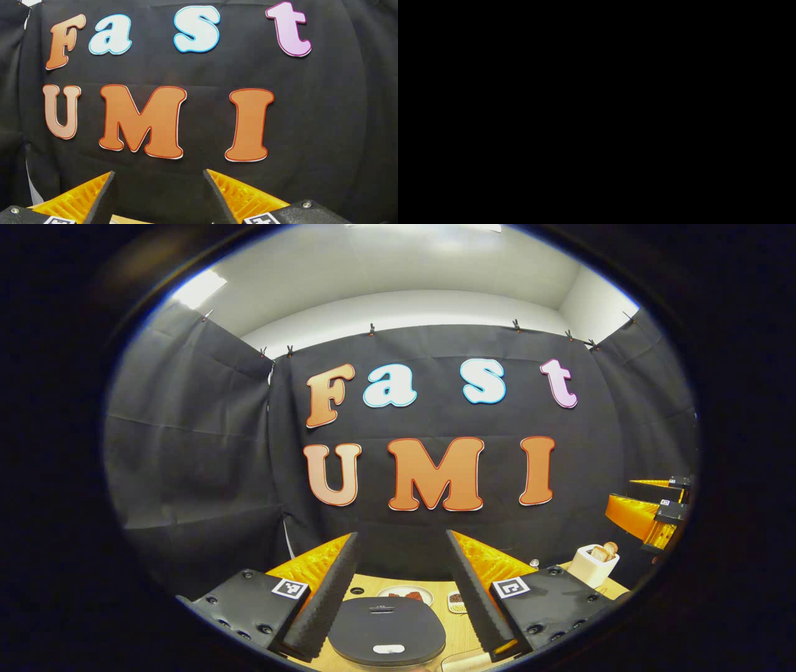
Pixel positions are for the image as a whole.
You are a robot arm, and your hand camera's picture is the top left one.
The spot at pixel (187,172) is how far from the camera in m?
=> Around 0.717 m
Less than 1 m from the camera: is that where the spot at pixel (315,15) is?
=> Yes
I'd like the distance from the camera to the spot at pixel (15,126). Use m.
=> Around 0.721 m
Is the gap between the camera and the spot at pixel (189,3) smaller than 2 m?
=> Yes
